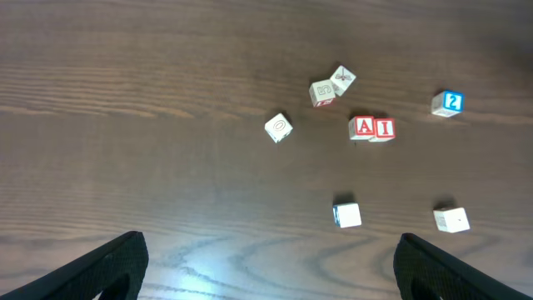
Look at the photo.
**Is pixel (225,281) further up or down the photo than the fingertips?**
In the photo, pixel (225,281) appears further down.

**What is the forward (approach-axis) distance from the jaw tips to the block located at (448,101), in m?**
About 0.336 metres.

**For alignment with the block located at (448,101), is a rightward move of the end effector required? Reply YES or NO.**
YES

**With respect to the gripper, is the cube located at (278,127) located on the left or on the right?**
My answer: right.

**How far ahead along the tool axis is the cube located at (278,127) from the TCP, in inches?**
Looks like 11.9 inches.

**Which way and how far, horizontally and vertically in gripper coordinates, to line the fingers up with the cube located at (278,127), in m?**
Go 0.015 metres right and 0.074 metres down.

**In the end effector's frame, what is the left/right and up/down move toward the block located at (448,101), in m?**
Go 0.278 metres right and 0.042 metres down.

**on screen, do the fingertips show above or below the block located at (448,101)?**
The fingertips appear below the block located at (448,101) in the image.

